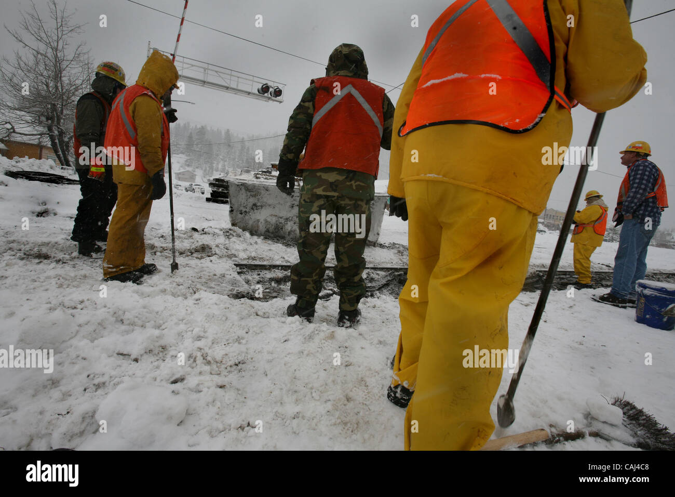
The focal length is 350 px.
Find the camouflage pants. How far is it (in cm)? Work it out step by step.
Pixel: (321, 243)
Edge pixels: (312, 306), (335, 195)
Size in the image = sqrt((335 - 312)**2 + (306 - 195)**2) = 113 px
Real size ~ 72.9 cm
Depth = focal length * real size / size in the image = 350 * 72.9 / 113 = 225.8 cm
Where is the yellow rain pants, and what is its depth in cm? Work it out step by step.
Pixel: (457, 308)
Edge pixels: (441, 447), (471, 190)
Size in the image = sqrt((471 - 441)**2 + (447 - 190)**2) = 259 px
Real size ~ 93.7 cm
Depth = focal length * real size / size in the image = 350 * 93.7 / 259 = 126.6 cm
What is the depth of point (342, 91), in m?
2.210
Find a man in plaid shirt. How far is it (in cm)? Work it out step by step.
Pixel: (636, 221)
Edge pixels: (622, 306), (647, 143)
Size in the image = sqrt((647 - 622)**2 + (306 - 143)**2) = 165 px
Real size ~ 171.5 cm
Depth = focal length * real size / size in the image = 350 * 171.5 / 165 = 363.8 cm
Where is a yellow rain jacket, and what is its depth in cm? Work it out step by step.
Pixel: (149, 118)
Edge pixels: (135, 183), (161, 53)
Size in the image = sqrt((161 - 135)**2 + (183 - 53)**2) = 133 px
Real size ~ 97.1 cm
Depth = focal length * real size / size in the image = 350 * 97.1 / 133 = 255.5 cm
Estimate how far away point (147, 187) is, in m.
2.687
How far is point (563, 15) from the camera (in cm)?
123.4
